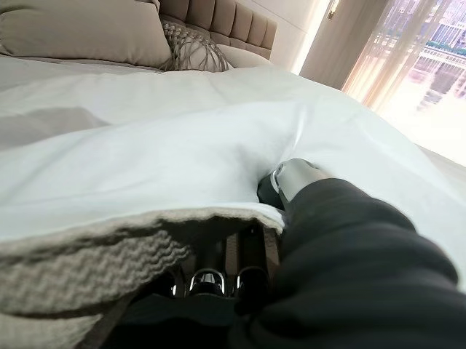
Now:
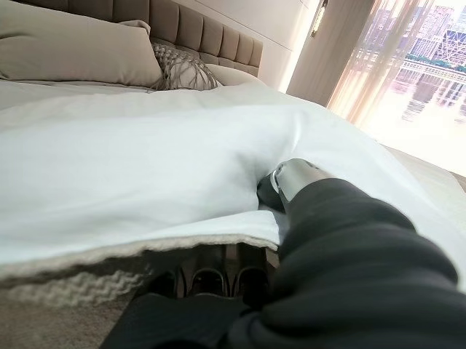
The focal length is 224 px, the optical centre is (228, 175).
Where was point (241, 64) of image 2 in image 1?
[253, 45]
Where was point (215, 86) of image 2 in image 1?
[226, 68]
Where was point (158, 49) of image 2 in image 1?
[167, 26]
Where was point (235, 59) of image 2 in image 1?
[247, 40]
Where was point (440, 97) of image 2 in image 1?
[459, 89]
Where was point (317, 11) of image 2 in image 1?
out of view
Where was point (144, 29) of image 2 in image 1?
[153, 5]
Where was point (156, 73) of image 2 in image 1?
[165, 53]
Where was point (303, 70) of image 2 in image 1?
[317, 54]
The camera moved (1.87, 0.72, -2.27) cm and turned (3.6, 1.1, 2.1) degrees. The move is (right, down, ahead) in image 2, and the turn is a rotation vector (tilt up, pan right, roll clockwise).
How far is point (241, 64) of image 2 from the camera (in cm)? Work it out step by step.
Same point in image 1: (253, 45)
Lens distortion: small
With the camera's turn undone = (253, 45) rotated by (-3.6, -1.1, -2.1) degrees = (244, 63)
Parallax in x = 244 - 241 = 3 px, too small to triangulate
Depth ~ 180.6 cm
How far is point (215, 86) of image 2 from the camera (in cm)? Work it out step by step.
Same point in image 1: (226, 68)
Lens distortion: small
With the camera's turn undone = (226, 68) rotated by (-3.6, -1.1, -2.1) degrees = (218, 85)
Parallax in x = 218 - 215 = 3 px, too small to triangulate
Depth ~ 121.7 cm
